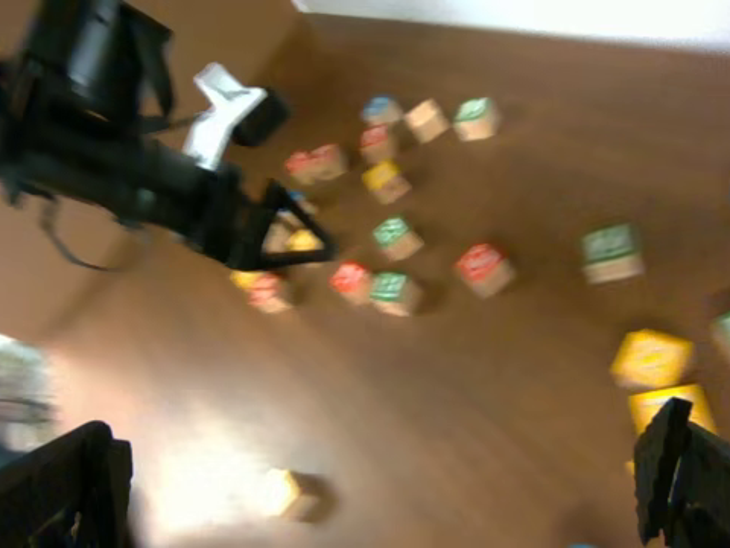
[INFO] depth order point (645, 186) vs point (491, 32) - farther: point (491, 32)
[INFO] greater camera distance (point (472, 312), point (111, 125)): point (472, 312)
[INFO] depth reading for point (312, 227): 375 mm
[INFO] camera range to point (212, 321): 646 mm
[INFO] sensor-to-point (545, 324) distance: 399 mm
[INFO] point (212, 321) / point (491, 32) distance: 512 mm
